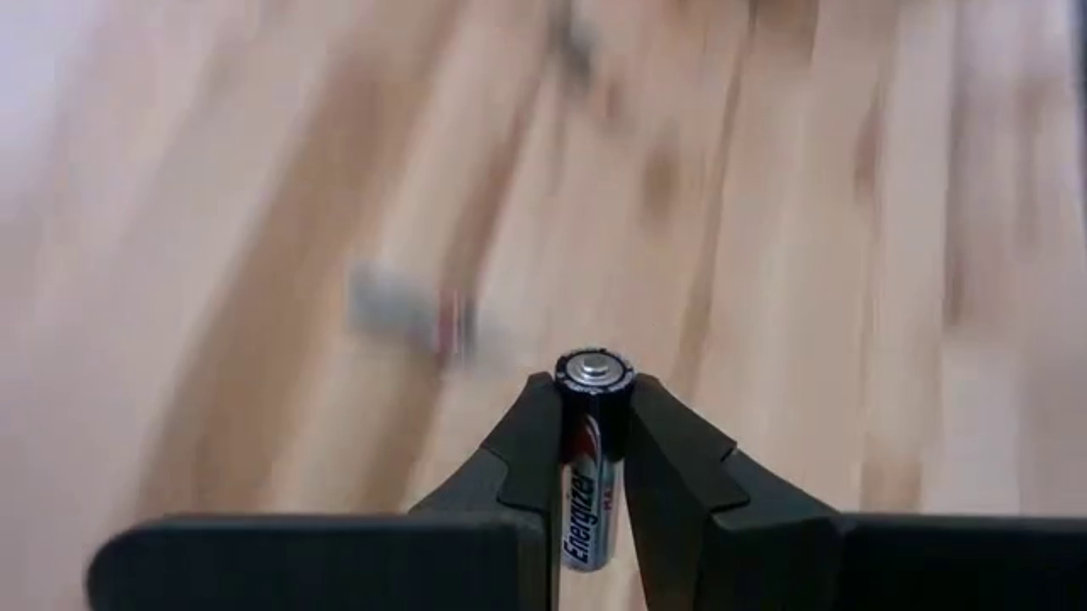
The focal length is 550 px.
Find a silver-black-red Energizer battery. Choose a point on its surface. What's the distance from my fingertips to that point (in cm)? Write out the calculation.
Where the fingertips would meet: at (597, 405), depth ≈ 11.0 cm
Silver-black-red Energizer battery: at (595, 372), depth ≈ 9.6 cm
Forward = object depth - fingertip depth = 9.6 - 11.0 = -1.4 cm
Right of the fingertips ≈ -0.2 cm
Down from the fingertips ≈ -0.8 cm
Straight-line distance = √(forward² + right² + down²) = √((-1.4)² + (-0.2)² + (-0.8)²) = 1.6 cm
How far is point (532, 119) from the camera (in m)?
0.253
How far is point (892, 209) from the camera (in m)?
0.289
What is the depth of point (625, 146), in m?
0.261
